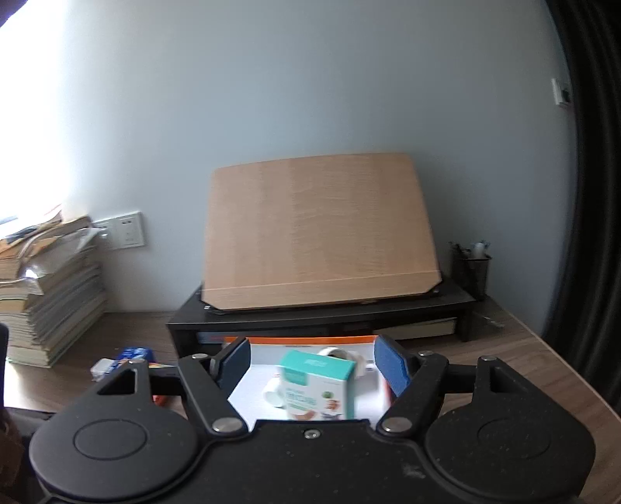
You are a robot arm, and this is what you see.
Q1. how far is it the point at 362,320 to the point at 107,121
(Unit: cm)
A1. 73.2

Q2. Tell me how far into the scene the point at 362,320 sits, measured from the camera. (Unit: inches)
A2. 16.1

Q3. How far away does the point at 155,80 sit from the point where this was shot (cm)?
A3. 48.1

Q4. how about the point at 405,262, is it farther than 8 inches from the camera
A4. yes

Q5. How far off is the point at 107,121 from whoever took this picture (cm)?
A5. 50.6

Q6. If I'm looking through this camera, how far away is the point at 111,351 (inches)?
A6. 18.3

